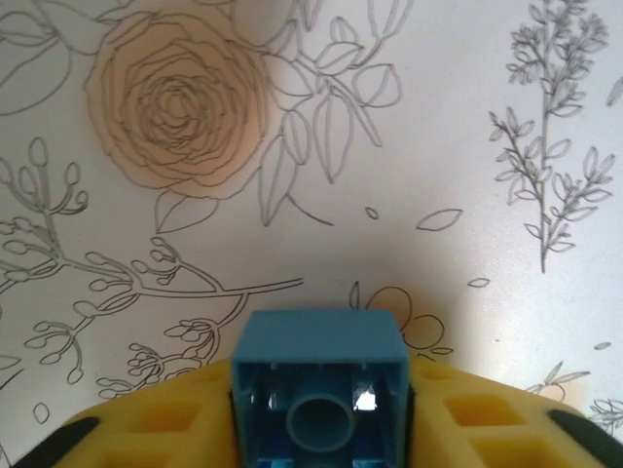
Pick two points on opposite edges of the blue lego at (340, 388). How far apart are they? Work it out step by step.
Real span ~ 3.3 cm
Opposite edges: (233, 388), (411, 388)
Span in the image = 411 - 233 = 178 px
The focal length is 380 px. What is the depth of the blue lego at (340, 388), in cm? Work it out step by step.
Distance from the camera = focal length * real span / span in the image = 380 * 3.3 / 178 = 7.0 cm
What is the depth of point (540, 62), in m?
0.075
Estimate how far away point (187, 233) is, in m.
0.086
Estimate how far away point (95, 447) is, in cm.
5.5
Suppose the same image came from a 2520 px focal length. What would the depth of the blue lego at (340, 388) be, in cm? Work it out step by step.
Distance from the camera = focal length * real span / span in the image = 2520 * 3.3 / 178 = 46.7 cm
